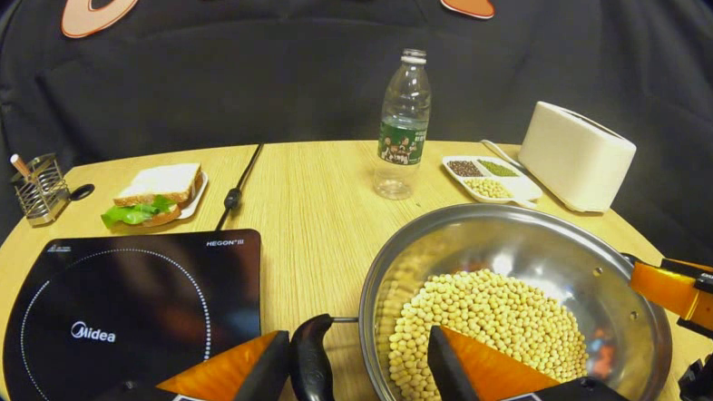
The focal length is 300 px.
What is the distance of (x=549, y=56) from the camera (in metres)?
0.543

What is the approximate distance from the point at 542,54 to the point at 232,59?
72.3 cm

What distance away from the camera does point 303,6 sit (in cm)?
42.2

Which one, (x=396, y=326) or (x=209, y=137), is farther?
(x=209, y=137)

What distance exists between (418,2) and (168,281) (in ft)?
2.074

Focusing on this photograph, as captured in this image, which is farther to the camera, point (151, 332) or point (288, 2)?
point (288, 2)

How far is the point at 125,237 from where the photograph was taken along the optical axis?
21.5 centimetres

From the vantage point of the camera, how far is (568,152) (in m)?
0.396

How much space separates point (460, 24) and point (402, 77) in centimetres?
32.2

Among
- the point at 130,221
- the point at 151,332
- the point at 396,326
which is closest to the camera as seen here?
the point at 151,332

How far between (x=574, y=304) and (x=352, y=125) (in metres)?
0.550

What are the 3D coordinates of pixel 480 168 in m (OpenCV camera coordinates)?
(0.225, -0.068, 0.493)

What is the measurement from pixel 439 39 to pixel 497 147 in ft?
1.013

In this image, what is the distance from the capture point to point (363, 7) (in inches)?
17.19

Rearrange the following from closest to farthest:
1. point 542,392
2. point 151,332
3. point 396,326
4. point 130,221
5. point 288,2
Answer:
point 542,392
point 151,332
point 396,326
point 130,221
point 288,2

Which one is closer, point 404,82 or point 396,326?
point 396,326

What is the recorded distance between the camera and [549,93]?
0.621 metres

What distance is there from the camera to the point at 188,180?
34.2cm

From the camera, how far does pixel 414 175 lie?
1.304ft

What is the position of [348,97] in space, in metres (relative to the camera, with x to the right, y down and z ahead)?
(-0.016, -0.243, 0.568)

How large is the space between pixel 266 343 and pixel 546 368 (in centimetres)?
21.9

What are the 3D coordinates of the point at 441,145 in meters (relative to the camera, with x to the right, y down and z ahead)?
(0.190, -0.141, 0.623)

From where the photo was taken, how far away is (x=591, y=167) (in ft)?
1.132
